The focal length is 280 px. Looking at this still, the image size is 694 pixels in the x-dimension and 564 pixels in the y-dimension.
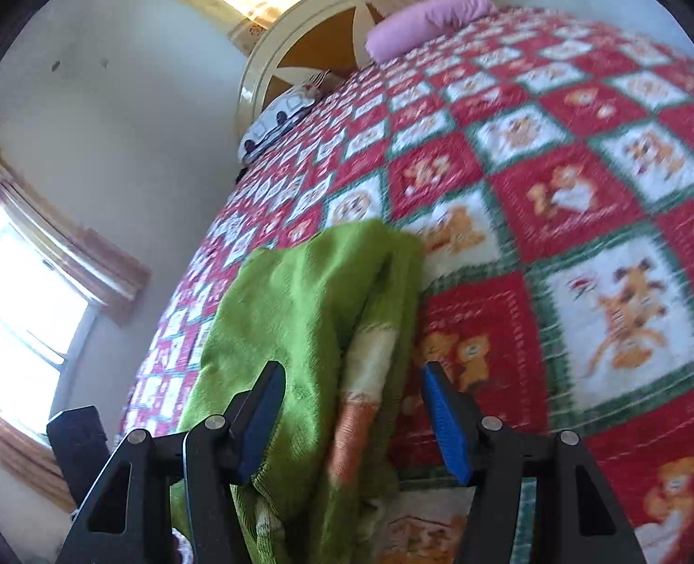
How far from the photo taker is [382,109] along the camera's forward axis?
0.457 meters

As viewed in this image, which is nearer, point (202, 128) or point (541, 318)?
point (541, 318)

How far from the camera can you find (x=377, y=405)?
4.57 inches

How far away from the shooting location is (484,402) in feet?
0.352

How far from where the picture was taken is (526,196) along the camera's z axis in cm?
15.8

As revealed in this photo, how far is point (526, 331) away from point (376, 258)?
9.3 centimetres

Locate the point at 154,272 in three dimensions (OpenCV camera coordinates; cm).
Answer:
(-124.7, -7.7, 152.4)

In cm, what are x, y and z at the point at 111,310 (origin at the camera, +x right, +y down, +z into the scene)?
(-138.5, 15.0, 123.2)

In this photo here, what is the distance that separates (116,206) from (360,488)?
2113mm

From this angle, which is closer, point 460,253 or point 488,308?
point 488,308

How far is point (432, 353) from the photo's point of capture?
0.465 ft

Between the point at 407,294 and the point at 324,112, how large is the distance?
37.90 inches

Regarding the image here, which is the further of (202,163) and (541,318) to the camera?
(202,163)

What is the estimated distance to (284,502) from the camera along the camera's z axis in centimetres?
9.2

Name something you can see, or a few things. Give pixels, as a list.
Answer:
- window (22, 298)

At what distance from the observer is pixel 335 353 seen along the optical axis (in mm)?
135

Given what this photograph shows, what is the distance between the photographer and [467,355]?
0.127 m

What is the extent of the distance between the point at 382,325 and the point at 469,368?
4.8cm
